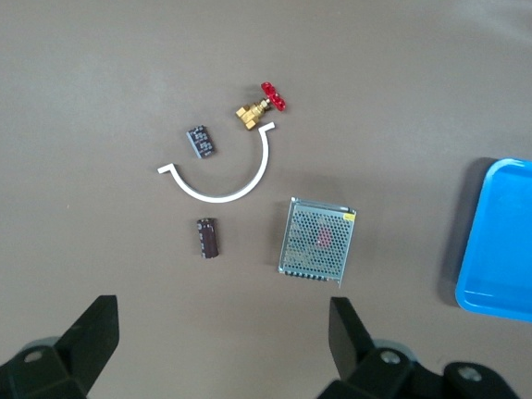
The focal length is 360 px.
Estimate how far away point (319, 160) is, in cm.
59.5
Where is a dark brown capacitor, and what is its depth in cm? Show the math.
Pixel: (207, 234)
Edge pixels: (205, 218), (209, 257)
Size in pixels = √((209 − 205)² + (257 − 218)²) = 39 px
Real size ≈ 6.6 cm
Depth = focal length × real size / size in pixels = 360 × 6.6 / 39 = 60.9 cm
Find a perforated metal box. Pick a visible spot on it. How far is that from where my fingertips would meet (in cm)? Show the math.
Where the fingertips would meet: at (223, 316), depth ≈ 16.4 cm
Perforated metal box: at (318, 232), depth ≈ 57.1 cm
Forward = object depth − fingertip depth = 57.1 − 16.4 = 40.7 cm
Right of the fingertips ≈ 12.6 cm
Down from the fingertips ≈ 2.1 cm
Straight-line distance = √(forward² + right² + down²) = √(40.7² + 12.6² + 2.1²) = 42.7 cm
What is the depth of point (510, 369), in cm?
64.6
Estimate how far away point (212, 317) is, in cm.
62.3
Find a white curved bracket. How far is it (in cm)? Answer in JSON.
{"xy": [244, 191], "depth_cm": 57.5}
